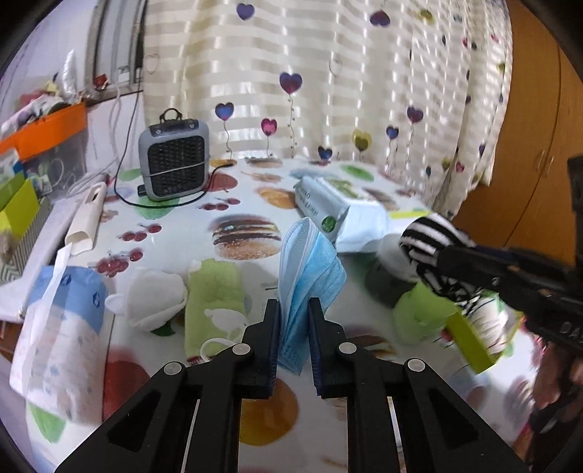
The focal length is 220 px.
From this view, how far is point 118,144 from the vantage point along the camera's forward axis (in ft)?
1.38

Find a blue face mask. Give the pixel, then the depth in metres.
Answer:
(310, 277), 0.123 metres

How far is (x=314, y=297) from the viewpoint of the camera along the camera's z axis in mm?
122

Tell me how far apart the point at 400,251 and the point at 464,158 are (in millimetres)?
878

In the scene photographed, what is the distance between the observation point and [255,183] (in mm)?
426

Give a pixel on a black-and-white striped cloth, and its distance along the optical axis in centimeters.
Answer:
(430,233), 11.3 centimeters

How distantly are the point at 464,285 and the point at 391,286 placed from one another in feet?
0.39

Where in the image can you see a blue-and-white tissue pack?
[62,328]

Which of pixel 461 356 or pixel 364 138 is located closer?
pixel 461 356

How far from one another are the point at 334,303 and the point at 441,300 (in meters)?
0.11

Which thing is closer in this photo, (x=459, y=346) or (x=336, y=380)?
(x=336, y=380)

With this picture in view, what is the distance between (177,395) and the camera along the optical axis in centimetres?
5.3

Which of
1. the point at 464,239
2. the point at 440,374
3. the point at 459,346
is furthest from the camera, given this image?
the point at 459,346

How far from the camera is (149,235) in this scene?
26.9 centimetres

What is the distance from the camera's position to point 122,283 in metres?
0.20

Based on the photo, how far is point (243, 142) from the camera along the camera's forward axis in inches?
20.25

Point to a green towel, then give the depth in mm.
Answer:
(213, 302), 178 mm

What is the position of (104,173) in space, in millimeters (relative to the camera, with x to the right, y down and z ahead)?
(-491, -195, 416)

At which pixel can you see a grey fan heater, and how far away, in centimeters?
(175,160), 29.6 centimeters

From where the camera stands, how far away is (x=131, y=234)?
26.5 cm

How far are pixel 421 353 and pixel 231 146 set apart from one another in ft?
1.85

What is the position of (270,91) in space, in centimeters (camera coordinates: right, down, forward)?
(-5.1, -39.5, 46.9)
